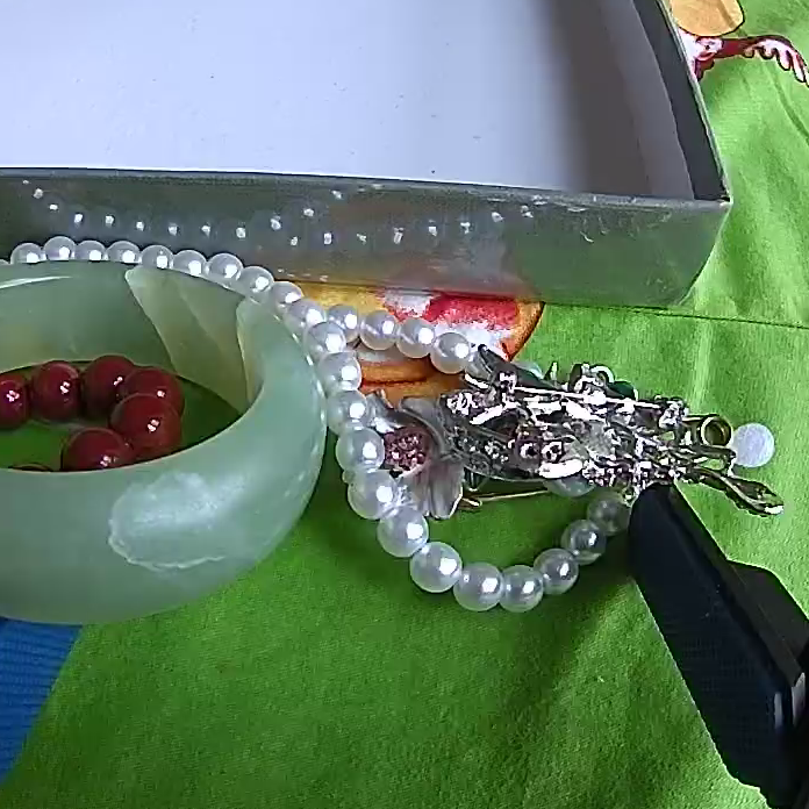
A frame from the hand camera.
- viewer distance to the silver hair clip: 11.5 centimeters.
